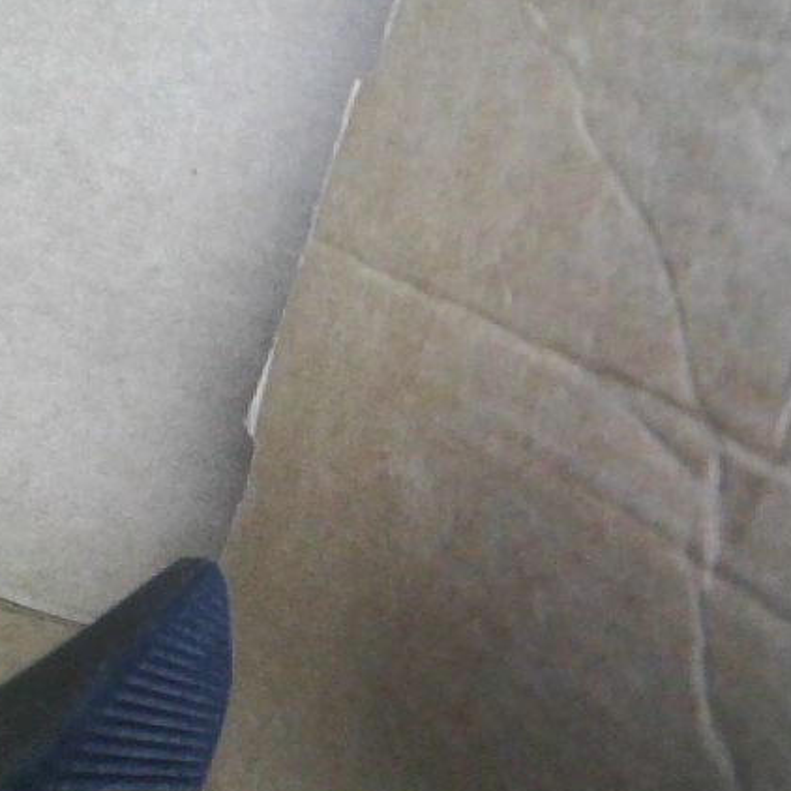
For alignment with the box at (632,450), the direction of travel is right.
